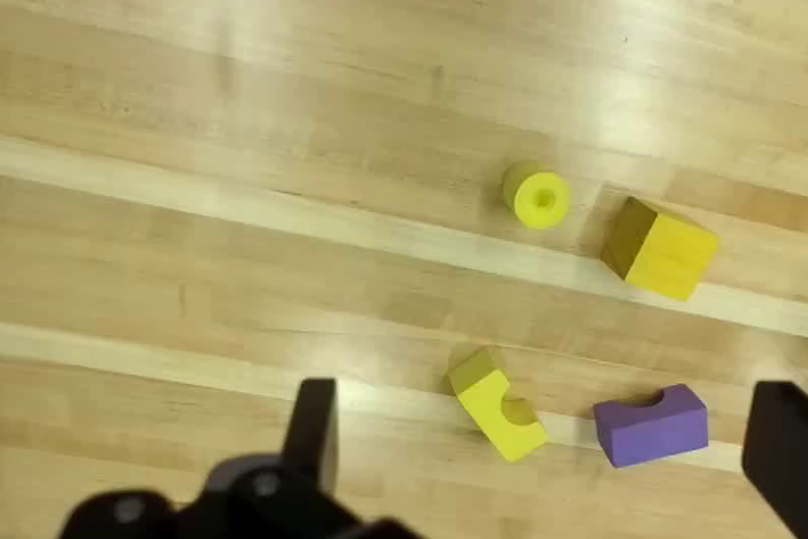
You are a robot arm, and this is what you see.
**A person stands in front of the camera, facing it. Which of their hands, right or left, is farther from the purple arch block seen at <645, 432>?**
right

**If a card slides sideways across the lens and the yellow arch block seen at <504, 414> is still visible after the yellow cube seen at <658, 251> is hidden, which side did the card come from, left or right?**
right

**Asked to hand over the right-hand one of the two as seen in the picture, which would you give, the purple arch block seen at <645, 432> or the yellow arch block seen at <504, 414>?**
the purple arch block

